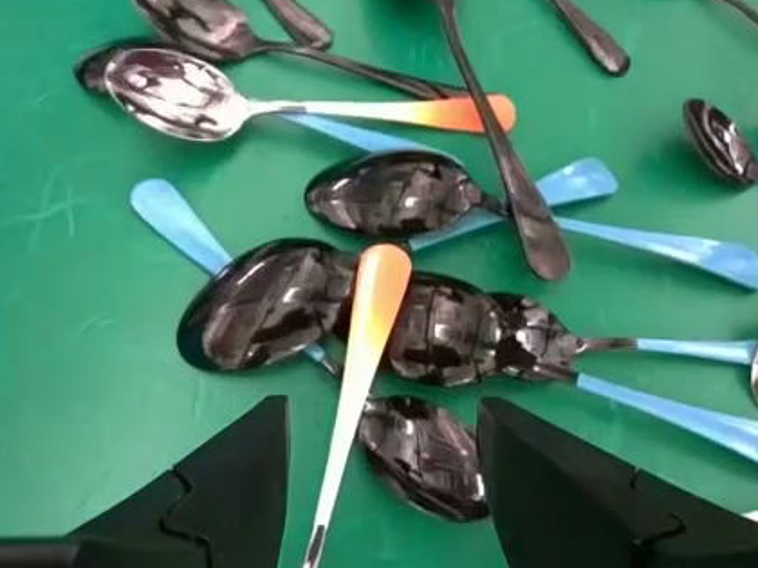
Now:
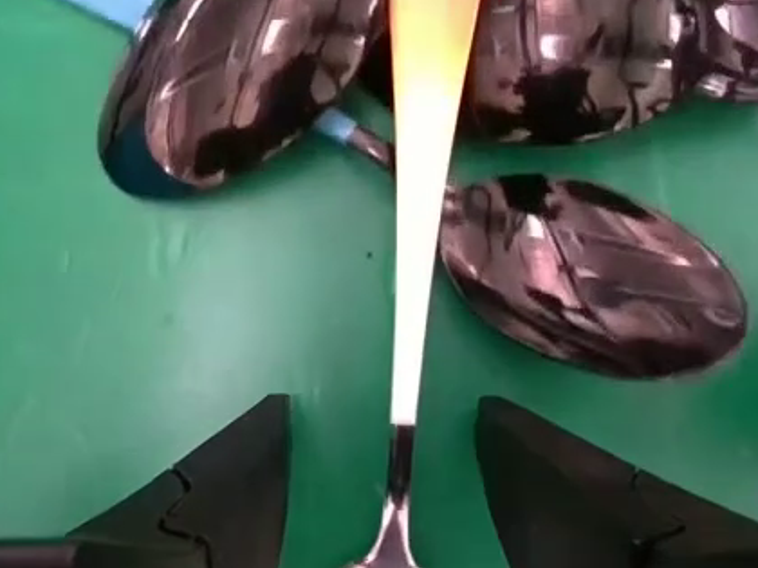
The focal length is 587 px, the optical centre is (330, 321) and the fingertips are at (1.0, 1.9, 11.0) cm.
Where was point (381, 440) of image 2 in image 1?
[307, 532]
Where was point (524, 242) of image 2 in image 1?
[401, 435]
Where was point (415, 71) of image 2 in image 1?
[360, 333]
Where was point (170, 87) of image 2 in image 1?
[226, 307]
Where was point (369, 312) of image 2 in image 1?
[312, 456]
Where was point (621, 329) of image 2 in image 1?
[429, 482]
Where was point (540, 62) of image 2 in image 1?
[432, 338]
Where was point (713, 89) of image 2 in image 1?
[513, 371]
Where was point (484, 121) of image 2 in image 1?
[396, 363]
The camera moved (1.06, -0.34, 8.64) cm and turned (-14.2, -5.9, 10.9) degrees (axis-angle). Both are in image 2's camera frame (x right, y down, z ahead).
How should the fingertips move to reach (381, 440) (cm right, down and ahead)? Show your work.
Match in image 1: (307, 532)
Lens distortion: small
Without the rotation = (307, 532) rotated by (14.2, 5.9, -10.9) degrees = (392, 374)
Parallax in y = 374 - 440 = -66 px
Pixels from centre = 374 - 321 = 53 px
Depth = (focal length · move down - pixels from centre · move ahead) / parallax = (587 · (-0.34) - 53 · 8.64) / (-66) = (-199.58 - 457.92) / (-66) = -657.5 / (-66) = 10.0 cm
Right of the camera = (x - centre x) · depth / focal length = (381 - 330) · 10.0 / 587 = 0.9 cm
Down from the camera = (y - centre y) · depth / focal length = (440 - 321) · 10.0 / 587 = 2.0 cm
Offset = (right, down, depth) - fingertips = (0.9, 2.0, 10.0) - (1.0, 1.9, 11.0) = (-0.1, 0.1, -1.0) cm
Is that point where the fingertips would close? yes
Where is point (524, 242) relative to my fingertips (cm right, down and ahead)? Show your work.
Match in image 1: (401, 435)
Lens distortion: small
Without the rotation = (401, 435) rotated by (14.2, 5.9, -10.9) degrees = (468, 268)
Parallax in x = 468 - 524 = -56 px
Pixels from centre = 468 - 330 = 138 px
Depth = (focal length · move right - pixels from centre · move ahead) / parallax = (587 · 1.06 - 138 · 8.64) / (-56) = (622.22 - 1192.32) / (-56) = -570.1 / (-56) = 10.2 cm
Right of the camera = (x - centre x) · depth / focal length = (524 - 330) · 10.2 / 587 = 3.4 cm
Down from the camera = (y - centre y) · depth / focal length = (242 - 321) · 10.2 / 587 = -1.4 cm
Offset = (right, down, depth) - fingertips = (3.4, -1.4, 10.2) - (1.0, 1.9, 11.0) = (2.4, -3.3, -0.8) cm
Is that point where the fingertips would close? no
